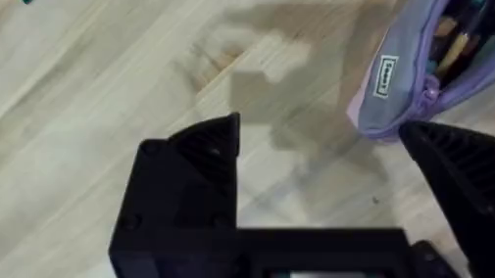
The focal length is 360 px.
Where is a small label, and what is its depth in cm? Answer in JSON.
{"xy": [387, 59], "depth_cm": 32.9}
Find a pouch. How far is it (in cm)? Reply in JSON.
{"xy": [401, 96], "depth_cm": 30.9}
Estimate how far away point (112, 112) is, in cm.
43.0
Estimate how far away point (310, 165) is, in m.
0.407
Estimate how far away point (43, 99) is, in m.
0.441
